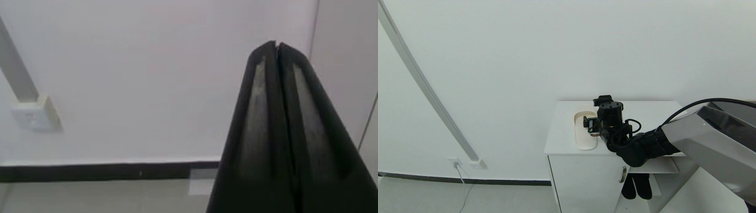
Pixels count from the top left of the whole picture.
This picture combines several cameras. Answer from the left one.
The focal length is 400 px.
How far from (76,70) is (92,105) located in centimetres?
9.8

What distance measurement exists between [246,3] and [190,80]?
20.1 centimetres

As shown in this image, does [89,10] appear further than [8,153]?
No

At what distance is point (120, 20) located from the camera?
0.67 metres

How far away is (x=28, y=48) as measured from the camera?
72.7 centimetres

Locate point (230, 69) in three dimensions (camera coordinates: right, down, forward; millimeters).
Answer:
(78, -69, 732)

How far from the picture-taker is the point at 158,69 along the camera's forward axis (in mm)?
745

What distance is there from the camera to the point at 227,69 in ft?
2.40

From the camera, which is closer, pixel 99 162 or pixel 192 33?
pixel 192 33

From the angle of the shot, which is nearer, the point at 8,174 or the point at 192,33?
the point at 192,33

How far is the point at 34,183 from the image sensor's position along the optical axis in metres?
1.04

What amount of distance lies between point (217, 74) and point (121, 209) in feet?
1.40

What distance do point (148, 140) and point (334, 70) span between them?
19.35 inches

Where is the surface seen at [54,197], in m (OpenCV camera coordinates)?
(-0.309, 0.210, 1.015)

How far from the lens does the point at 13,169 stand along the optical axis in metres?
1.01

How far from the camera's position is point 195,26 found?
664 millimetres

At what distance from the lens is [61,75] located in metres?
0.77

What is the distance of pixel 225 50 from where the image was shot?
69.9 centimetres

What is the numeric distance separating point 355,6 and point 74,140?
2.250ft

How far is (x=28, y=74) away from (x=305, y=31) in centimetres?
50.2

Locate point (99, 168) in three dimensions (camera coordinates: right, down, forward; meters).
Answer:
(-0.201, 0.140, 0.983)
